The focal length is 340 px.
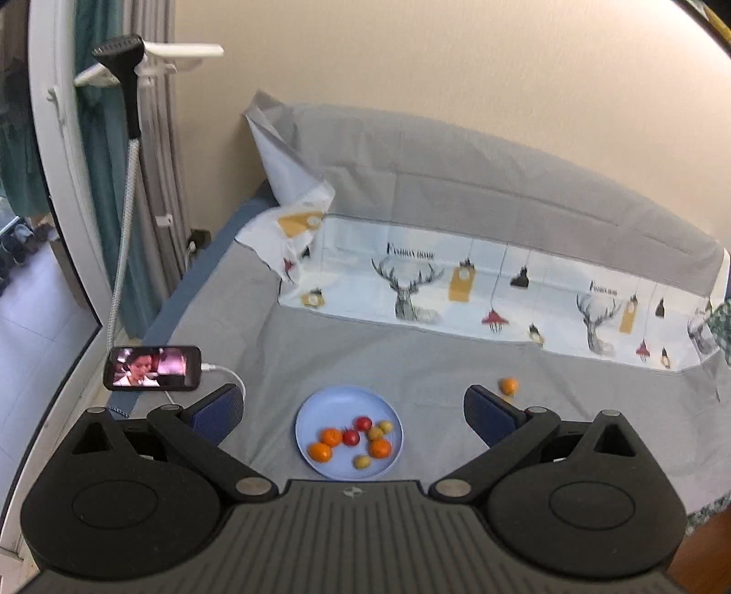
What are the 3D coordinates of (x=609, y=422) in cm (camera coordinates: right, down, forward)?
(7.4, 3.5, 7.5)

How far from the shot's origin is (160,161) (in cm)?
84.1

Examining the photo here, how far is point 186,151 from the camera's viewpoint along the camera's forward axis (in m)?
0.94

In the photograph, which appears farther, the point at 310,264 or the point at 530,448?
the point at 310,264

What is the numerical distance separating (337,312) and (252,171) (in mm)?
531

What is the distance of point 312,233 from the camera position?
828 millimetres

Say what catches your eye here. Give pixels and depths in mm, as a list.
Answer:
- phone (152, 368): 438 mm
- light blue plate (329, 402): 633 mm

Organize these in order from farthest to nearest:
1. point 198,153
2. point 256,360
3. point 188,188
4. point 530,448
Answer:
1. point 188,188
2. point 198,153
3. point 256,360
4. point 530,448

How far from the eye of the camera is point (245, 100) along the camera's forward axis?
2.695 ft

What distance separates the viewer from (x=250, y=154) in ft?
3.04

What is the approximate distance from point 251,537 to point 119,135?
921mm

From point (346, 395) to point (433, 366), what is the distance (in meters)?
0.22

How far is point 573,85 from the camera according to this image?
0.63m

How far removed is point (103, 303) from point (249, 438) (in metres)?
0.93

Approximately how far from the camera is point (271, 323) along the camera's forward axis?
2.417 feet

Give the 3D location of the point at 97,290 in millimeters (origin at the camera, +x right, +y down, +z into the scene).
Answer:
(-937, -54, 973)

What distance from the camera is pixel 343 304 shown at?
843 mm

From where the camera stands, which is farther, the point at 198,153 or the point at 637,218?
the point at 198,153
